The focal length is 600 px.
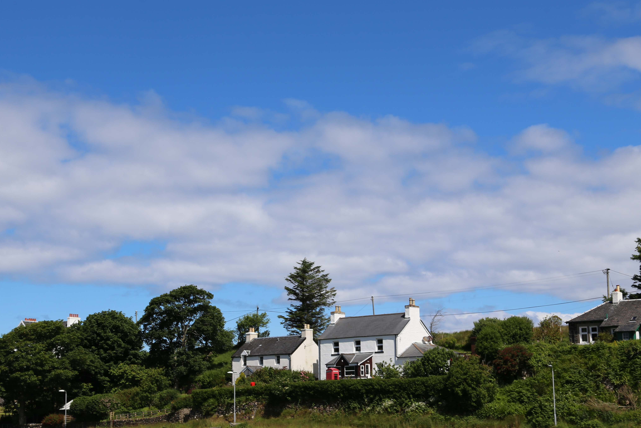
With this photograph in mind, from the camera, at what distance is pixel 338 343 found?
193ft

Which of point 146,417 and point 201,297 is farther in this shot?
point 201,297

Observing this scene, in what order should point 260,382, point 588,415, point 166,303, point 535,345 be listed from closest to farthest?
point 588,415 < point 535,345 < point 260,382 < point 166,303

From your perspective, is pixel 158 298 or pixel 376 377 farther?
pixel 158 298

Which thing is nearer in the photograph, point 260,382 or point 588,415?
point 588,415

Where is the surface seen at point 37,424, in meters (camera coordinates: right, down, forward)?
(-27.88, 20.73, 61.20)

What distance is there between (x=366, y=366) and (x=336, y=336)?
534 cm

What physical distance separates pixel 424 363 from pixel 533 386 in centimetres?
856

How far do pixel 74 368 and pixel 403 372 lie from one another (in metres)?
34.7

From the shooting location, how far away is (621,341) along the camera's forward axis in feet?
141

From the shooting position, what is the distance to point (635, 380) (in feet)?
132

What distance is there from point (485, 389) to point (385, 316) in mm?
18688

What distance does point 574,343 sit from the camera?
4991 cm

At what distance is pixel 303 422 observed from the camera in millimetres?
46303

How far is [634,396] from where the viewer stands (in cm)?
3883

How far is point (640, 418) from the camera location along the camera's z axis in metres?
36.3

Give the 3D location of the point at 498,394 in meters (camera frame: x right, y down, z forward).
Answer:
(12.64, 12.83, 42.25)

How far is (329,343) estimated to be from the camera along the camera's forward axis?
59.3 meters

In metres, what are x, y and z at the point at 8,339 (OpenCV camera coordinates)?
(-30.96, 12.49, 61.84)

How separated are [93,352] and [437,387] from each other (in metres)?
40.4

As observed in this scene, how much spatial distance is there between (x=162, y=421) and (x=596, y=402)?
3702 centimetres

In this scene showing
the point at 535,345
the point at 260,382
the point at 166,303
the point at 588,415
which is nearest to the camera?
the point at 588,415

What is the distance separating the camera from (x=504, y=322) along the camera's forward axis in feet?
170
